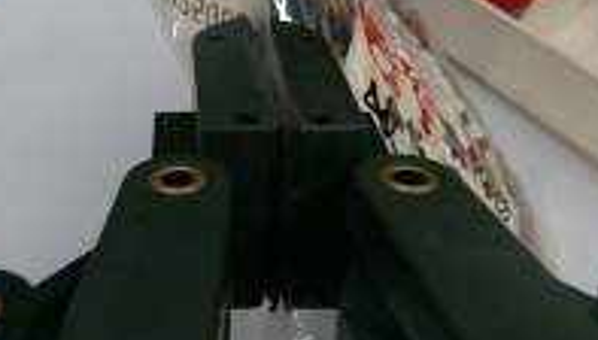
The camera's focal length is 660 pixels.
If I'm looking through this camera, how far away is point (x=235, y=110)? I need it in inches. 3 in
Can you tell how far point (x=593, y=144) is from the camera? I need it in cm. 35 cm
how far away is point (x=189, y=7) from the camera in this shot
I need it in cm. 12 cm
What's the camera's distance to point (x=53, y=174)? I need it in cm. 28 cm
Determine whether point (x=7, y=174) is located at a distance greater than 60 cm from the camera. No
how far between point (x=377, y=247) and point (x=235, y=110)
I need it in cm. 3 cm
